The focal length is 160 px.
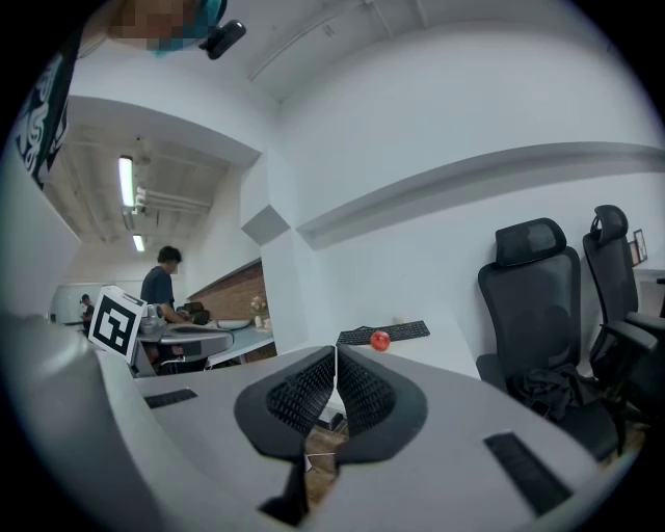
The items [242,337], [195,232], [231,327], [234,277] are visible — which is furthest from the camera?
[195,232]

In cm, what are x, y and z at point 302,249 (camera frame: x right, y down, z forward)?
(-22.3, -12.8, 109.4)

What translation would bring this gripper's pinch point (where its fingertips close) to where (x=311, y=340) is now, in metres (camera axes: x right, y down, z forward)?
(-0.139, 0.400, 0.824)

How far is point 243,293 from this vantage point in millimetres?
1895

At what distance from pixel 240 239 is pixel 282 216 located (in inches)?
39.07

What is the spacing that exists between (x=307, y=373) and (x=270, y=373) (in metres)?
0.020

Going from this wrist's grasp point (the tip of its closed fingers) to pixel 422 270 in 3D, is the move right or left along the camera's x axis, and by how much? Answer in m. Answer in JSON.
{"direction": "right", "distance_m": 0.478}

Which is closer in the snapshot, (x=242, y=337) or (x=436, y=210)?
(x=436, y=210)

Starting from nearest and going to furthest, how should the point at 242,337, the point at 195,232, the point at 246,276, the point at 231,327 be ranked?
the point at 242,337 < the point at 231,327 < the point at 246,276 < the point at 195,232

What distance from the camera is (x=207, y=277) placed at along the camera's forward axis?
8.029 ft

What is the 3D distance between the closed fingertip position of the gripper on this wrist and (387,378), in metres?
0.054

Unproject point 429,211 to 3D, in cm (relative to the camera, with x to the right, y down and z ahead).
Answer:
(51.5, -30.7, 75.2)

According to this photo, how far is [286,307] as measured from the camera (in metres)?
1.081

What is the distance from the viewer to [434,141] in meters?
0.569

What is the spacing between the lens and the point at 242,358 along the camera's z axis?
1953 mm

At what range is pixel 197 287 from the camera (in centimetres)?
294.1

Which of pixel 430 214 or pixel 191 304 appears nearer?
pixel 430 214

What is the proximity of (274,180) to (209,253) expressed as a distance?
7.542ft

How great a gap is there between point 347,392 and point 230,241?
2272mm

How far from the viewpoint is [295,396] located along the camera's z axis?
0.217 ft

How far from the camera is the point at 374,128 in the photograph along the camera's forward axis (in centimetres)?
73.3

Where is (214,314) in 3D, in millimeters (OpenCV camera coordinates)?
(-2413, 932, 2658)

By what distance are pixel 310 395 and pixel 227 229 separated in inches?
96.60

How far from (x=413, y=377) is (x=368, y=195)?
0.873m

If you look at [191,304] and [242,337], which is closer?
[242,337]

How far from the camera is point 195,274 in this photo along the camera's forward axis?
306.4cm

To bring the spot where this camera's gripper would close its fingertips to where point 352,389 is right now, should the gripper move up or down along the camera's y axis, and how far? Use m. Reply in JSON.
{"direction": "down", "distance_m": 0.022}
